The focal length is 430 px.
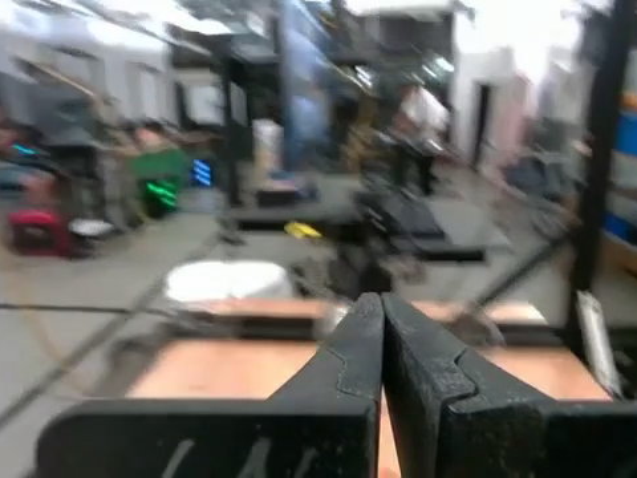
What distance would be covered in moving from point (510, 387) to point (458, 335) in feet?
2.37

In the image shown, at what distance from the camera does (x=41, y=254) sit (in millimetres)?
3904

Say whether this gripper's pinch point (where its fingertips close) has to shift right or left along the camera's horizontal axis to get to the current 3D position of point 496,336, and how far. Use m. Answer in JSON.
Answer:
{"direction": "right", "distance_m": 0.293}

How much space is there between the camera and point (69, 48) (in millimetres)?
4410

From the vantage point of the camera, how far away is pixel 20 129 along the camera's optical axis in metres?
3.81

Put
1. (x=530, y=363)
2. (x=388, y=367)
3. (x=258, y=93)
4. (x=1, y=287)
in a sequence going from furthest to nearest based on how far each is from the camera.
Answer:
(x=1, y=287)
(x=258, y=93)
(x=530, y=363)
(x=388, y=367)

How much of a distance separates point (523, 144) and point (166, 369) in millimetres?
4305

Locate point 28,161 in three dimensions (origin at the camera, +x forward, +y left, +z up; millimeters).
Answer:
(3846, 2515, 673)

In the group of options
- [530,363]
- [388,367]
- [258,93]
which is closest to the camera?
[388,367]

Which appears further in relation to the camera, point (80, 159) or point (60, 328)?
point (80, 159)

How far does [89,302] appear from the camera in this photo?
9.763 ft

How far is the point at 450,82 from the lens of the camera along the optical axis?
426.9 centimetres

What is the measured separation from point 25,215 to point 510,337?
13.675ft

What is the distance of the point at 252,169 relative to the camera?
1178 mm

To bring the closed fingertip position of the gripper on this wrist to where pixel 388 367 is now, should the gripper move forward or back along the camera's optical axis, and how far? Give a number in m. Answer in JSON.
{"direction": "back", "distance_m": 0.021}

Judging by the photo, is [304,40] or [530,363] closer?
[530,363]

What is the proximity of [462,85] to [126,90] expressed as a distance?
3.56m

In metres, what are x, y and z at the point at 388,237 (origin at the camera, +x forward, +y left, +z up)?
(0.613, -0.100, 0.003)

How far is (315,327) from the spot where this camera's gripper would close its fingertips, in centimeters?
70.2

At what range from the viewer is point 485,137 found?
4.42 meters

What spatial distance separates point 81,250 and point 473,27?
168.87 inches

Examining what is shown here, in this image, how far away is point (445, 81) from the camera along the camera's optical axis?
167.98 inches

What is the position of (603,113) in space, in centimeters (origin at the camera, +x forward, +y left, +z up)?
(61.6, -42.4, 18.7)

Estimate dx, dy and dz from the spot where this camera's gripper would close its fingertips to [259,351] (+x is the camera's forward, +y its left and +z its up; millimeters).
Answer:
(644, 118, -175)

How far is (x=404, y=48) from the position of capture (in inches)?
163.13

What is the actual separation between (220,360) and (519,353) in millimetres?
510
